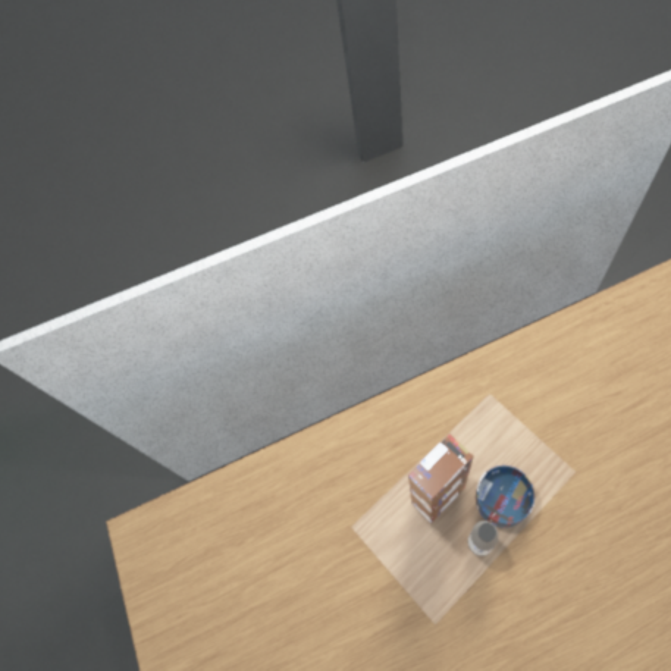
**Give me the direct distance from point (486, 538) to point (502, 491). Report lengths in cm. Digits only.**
18

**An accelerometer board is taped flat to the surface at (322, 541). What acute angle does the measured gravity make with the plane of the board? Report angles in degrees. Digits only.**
90

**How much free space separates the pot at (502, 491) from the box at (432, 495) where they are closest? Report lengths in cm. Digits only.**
2

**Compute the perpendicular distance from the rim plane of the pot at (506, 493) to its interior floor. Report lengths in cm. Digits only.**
5

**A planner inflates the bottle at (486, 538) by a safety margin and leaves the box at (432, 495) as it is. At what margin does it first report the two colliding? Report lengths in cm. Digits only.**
7

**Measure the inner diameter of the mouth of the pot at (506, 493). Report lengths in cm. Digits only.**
10

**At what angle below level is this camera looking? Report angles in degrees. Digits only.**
62

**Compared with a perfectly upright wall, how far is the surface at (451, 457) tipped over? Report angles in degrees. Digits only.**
90

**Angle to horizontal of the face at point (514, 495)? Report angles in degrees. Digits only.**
0

